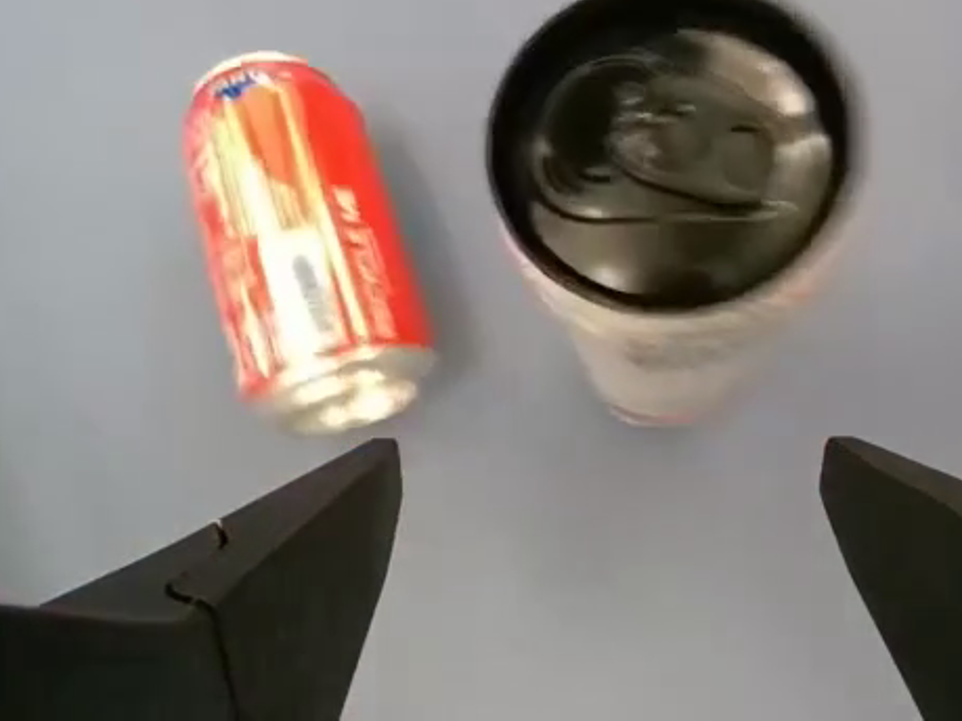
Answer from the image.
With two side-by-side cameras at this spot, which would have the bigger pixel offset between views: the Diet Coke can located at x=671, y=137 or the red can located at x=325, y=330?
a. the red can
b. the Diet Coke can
b. the Diet Coke can
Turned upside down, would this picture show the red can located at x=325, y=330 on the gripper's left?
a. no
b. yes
a. no
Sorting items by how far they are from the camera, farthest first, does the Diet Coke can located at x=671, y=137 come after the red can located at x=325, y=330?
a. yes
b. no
a. yes
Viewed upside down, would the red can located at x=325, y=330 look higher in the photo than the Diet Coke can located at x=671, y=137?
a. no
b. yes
b. yes
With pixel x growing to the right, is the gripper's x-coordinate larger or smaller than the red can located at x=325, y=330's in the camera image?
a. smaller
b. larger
b. larger
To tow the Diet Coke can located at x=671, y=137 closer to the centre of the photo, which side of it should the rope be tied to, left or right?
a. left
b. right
a. left
